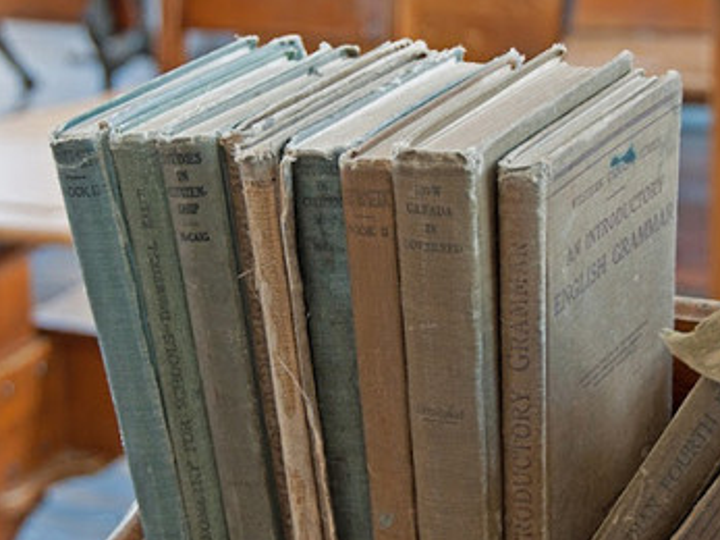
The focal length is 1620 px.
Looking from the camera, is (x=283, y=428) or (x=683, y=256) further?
(x=683, y=256)

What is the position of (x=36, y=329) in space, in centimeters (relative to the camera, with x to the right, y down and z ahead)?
(-44, 8, 223)

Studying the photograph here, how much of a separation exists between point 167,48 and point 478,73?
161 centimetres

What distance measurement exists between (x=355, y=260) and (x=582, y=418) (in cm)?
15

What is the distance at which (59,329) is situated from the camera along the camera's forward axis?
223 centimetres

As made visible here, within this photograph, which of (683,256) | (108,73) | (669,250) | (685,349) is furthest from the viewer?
(108,73)

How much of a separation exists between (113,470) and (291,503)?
223 centimetres

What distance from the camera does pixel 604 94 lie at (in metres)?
0.83

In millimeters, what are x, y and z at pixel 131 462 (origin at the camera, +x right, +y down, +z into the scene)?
(-126, 106, 899)

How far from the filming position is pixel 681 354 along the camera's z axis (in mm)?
731

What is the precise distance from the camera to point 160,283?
84 cm

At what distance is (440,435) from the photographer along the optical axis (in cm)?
78

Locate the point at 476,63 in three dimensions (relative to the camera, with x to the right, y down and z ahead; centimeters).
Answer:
(7, -12, 93)

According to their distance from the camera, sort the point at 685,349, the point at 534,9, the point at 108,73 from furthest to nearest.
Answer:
the point at 108,73, the point at 534,9, the point at 685,349

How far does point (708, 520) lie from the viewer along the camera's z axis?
29.7 inches

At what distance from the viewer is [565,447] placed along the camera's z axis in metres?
0.81

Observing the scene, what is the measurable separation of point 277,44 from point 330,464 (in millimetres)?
270

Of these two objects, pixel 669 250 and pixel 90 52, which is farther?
pixel 90 52

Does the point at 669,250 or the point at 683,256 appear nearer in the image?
the point at 669,250

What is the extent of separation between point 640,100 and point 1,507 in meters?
1.52

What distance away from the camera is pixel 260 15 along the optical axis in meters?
2.40

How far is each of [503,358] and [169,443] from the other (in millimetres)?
212

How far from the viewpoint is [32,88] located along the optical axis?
17.9 feet
